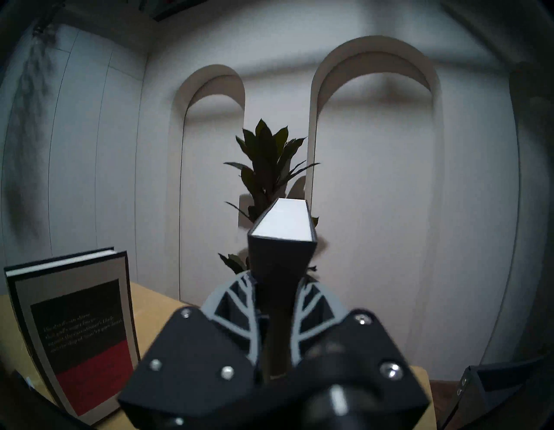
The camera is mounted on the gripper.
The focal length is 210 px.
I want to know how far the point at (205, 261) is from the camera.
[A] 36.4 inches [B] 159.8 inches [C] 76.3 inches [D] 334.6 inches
[C]
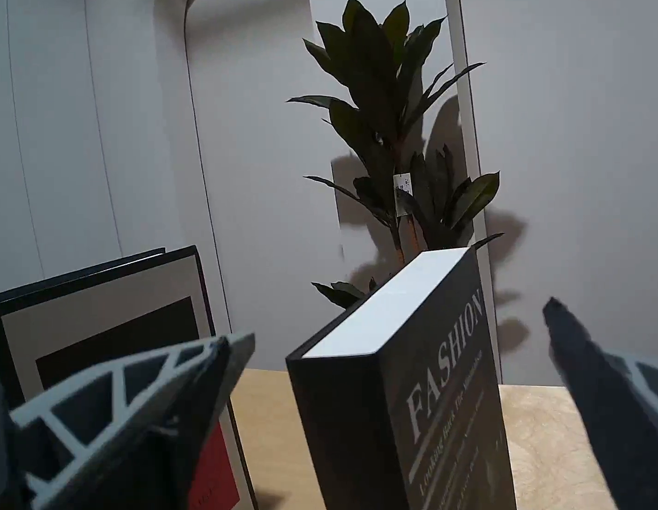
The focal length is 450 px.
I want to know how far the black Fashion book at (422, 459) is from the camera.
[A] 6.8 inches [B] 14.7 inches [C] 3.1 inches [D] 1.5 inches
[A]
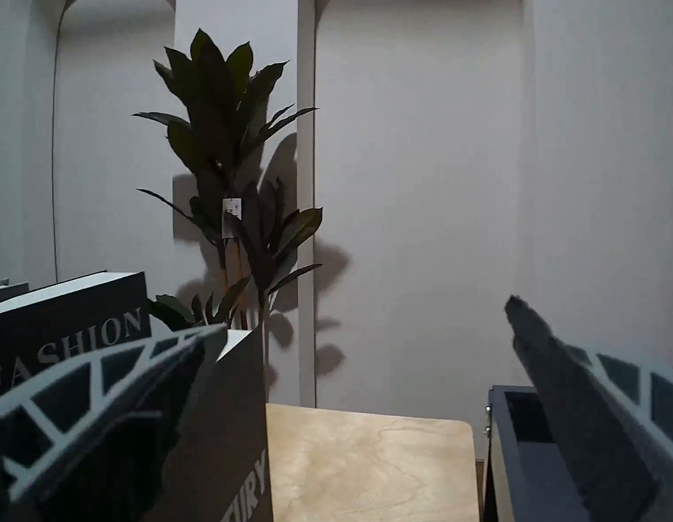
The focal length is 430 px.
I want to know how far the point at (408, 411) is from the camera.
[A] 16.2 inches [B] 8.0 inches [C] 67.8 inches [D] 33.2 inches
[C]
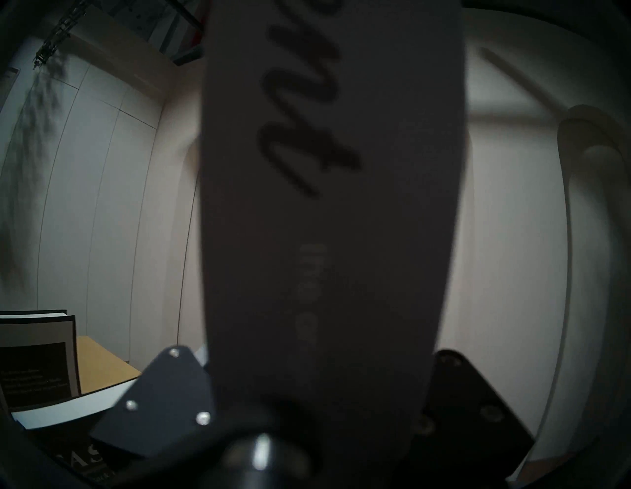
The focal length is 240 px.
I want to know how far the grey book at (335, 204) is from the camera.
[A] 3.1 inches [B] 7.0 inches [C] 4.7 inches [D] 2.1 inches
[D]
